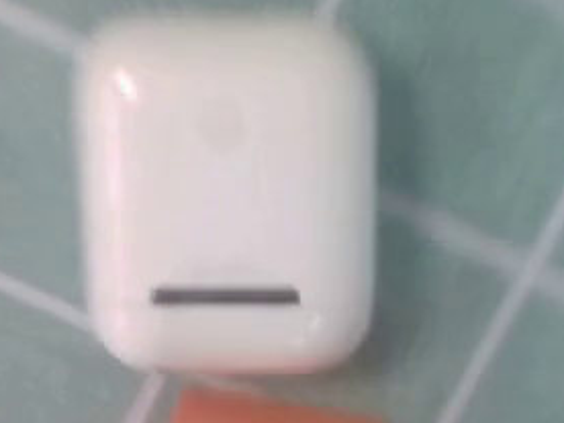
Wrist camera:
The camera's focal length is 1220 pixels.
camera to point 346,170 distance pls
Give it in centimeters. I'd estimate 19.1 centimetres.
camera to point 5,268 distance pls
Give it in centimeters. I'd estimate 21.6 centimetres.
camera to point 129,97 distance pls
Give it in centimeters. I'd estimate 19.0 centimetres.
